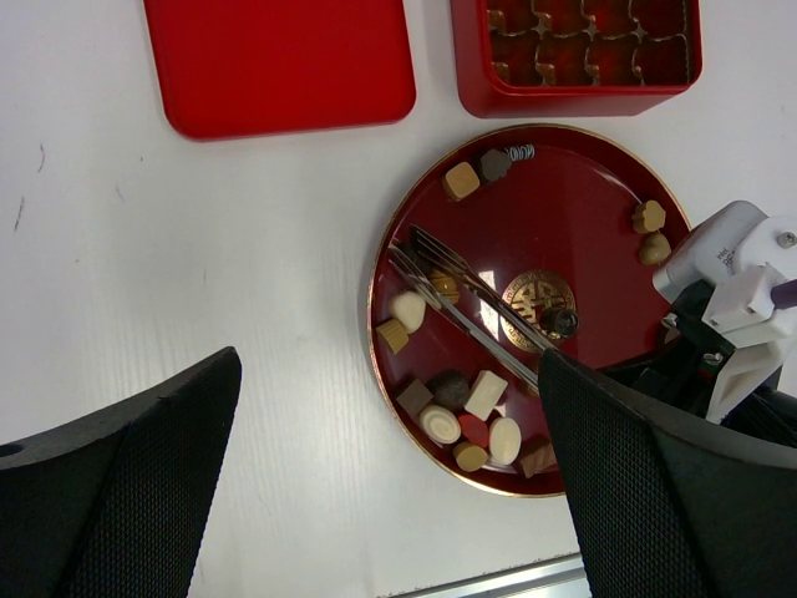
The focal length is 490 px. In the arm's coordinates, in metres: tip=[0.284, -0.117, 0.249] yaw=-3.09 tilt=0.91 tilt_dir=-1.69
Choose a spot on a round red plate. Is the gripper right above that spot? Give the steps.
Round red plate: at (552, 221)
Where the gripper would land: (326, 329)
Gap right in the picture ~ 0.189 m
Gap up in the picture ~ 0.090 m
Picture right, in the arm's axes = (cos(yaw), sin(yaw)) = (cos(-3.09), sin(-3.09)) = (-0.999, -0.052)
Picture up, in the arm's axes = (-sin(yaw), cos(yaw)) = (0.052, -0.999)
Move = gap right * picture right + gap up * picture up = 0.189 * (-0.999, -0.052) + 0.090 * (0.052, -0.999) = (-0.184, -0.100) m
Goal = tip + move = (0.284, -0.117) + (-0.184, -0.100) = (0.100, -0.217) m
Length of the move = sqrt((-0.184)**2 + (-0.100)**2) = 0.209 m
Lined up (within 0.02 m)? 0.209 >= 0.02, so no
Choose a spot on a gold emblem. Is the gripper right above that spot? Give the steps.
Gold emblem: at (536, 292)
Where the gripper would land: (326, 329)
Gap right in the picture ~ 0.175 m
Gap up in the picture ~ 0.030 m
Picture right, in the arm's axes = (cos(yaw), sin(yaw)) = (cos(-3.09), sin(-3.09)) = (-0.999, -0.052)
Picture up, in the arm's axes = (-sin(yaw), cos(yaw)) = (0.052, -0.999)
Move = gap right * picture right + gap up * picture up = 0.175 * (-0.999, -0.052) + 0.030 * (0.052, -0.999) = (-0.173, -0.039) m
Goal = tip + move = (0.284, -0.117) + (-0.173, -0.039) = (0.111, -0.156) m
Length of the move = sqrt((-0.173)**2 + (-0.039)**2) = 0.177 m
Lined up (within 0.02 m)? 0.177 >= 0.02, so no
